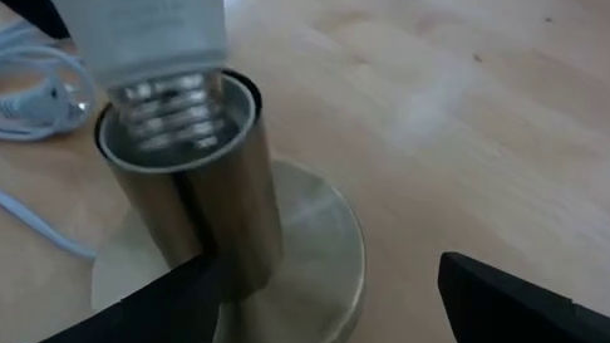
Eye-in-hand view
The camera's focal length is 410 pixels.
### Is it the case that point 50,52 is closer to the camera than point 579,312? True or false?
false

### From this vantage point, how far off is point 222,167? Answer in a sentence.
The camera is 9.3 cm from point 222,167.

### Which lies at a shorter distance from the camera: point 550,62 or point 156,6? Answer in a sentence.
Point 156,6 is nearer the lens.

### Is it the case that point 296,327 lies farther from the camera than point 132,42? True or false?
true

